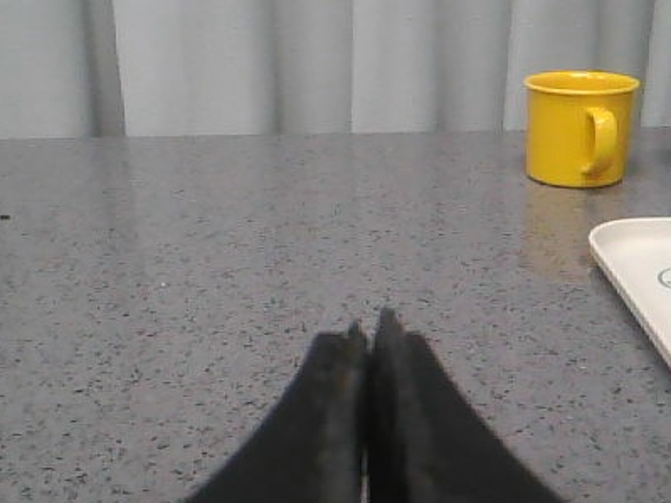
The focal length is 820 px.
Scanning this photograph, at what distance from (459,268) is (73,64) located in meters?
0.434

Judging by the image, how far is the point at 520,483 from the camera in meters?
0.079

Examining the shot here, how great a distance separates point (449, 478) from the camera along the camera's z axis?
8.0 cm

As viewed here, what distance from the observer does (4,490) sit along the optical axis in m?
0.275

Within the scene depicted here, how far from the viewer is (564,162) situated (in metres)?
0.545

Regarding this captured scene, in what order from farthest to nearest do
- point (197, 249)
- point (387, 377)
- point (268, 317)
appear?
point (197, 249)
point (268, 317)
point (387, 377)

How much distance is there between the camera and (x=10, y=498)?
0.271 metres

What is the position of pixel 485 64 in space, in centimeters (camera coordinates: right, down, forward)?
(13.1, -16.3, 71.0)

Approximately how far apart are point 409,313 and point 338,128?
382 mm

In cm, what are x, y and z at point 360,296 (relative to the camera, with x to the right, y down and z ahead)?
(1.2, 2.2, 39.9)

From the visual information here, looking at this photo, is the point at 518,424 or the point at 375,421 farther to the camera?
the point at 518,424

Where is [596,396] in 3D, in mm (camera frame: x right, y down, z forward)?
(97, 54, 308)

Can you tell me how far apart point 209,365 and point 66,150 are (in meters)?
0.419

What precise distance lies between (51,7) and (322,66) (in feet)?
0.750

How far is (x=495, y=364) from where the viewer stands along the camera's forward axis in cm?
33.3

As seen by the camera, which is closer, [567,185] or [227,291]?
[227,291]

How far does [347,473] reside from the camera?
83mm

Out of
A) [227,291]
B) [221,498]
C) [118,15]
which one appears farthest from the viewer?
[118,15]

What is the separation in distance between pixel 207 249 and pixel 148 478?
0.207 metres

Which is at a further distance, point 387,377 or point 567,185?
point 567,185

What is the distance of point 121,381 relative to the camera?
0.336 metres

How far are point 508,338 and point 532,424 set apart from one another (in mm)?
64

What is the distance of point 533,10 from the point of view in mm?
682
